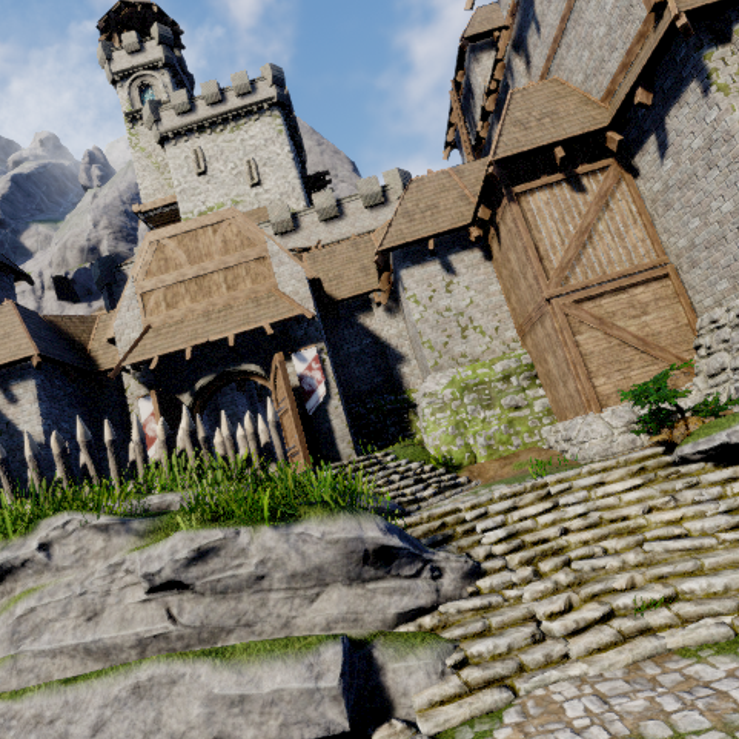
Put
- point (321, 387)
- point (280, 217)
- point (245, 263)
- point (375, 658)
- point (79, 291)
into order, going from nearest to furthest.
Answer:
point (375, 658)
point (321, 387)
point (245, 263)
point (280, 217)
point (79, 291)

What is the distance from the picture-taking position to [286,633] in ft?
21.7

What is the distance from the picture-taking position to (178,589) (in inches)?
252

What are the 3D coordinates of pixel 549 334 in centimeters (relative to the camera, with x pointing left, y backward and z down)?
(-454, -1255, -88)

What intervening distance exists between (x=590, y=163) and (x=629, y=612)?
10568 millimetres

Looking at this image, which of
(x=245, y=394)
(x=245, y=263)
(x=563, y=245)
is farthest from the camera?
(x=245, y=394)

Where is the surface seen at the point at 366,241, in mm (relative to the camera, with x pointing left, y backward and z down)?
(140, -20377, -5209)

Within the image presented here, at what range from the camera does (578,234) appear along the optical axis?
40.0 ft

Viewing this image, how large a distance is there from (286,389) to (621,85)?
37.2ft

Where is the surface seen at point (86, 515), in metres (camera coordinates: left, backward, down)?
(4.04, -6.88, 2.09)

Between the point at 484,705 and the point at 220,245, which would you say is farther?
the point at 220,245

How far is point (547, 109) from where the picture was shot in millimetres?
13550

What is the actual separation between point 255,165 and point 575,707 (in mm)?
40773

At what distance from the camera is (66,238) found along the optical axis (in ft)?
262

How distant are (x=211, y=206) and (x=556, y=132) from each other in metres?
32.0

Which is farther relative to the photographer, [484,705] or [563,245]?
[563,245]

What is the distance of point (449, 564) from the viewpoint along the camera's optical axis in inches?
290

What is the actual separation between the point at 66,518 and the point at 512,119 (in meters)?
13.8

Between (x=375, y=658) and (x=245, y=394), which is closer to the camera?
(x=375, y=658)

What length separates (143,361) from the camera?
1483 centimetres

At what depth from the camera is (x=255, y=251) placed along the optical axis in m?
15.9

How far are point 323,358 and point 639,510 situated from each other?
946 centimetres

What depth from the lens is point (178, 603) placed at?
6.42 meters
